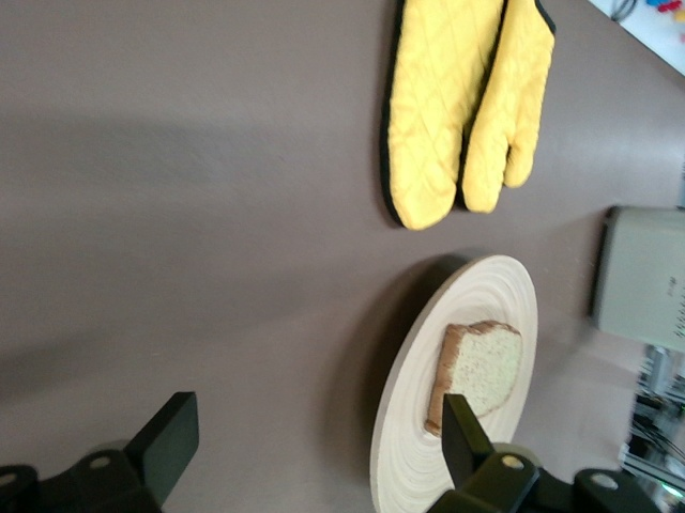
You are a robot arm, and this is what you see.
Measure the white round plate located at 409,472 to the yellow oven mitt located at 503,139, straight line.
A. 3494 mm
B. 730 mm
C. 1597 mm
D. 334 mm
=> D.
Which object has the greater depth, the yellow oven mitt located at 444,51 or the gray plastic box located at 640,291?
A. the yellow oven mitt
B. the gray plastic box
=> B.
